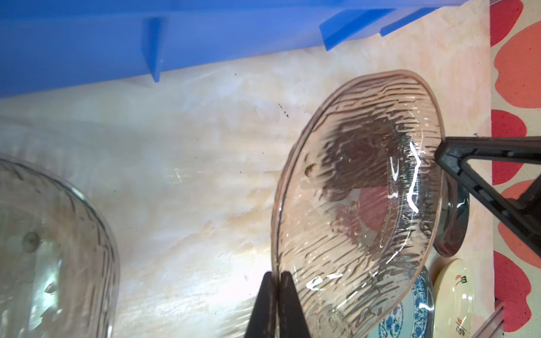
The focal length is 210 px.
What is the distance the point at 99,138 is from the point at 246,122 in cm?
9.2

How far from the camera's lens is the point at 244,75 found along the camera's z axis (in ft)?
0.542

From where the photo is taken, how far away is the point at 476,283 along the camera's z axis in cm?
42.2

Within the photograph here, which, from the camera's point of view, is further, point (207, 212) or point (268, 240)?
point (268, 240)

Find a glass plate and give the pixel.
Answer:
(355,204)

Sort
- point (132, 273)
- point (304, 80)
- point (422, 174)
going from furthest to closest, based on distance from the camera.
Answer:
point (304, 80) > point (422, 174) > point (132, 273)

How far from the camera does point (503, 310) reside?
1.679 ft

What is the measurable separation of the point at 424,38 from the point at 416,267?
332 mm

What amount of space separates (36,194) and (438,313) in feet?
1.559

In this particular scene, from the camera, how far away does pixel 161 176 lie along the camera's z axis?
0.452 ft

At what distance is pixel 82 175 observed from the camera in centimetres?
11.9

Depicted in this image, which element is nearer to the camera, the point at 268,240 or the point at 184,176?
the point at 184,176

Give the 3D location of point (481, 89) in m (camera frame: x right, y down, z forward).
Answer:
(0.470, -0.166, 0.447)

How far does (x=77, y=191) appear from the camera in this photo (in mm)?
118

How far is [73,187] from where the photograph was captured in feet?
0.384

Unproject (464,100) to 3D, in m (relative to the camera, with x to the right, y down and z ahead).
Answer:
(0.383, -0.126, 0.397)

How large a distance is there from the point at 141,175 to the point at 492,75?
2.631 feet

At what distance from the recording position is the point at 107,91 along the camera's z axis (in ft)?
0.405
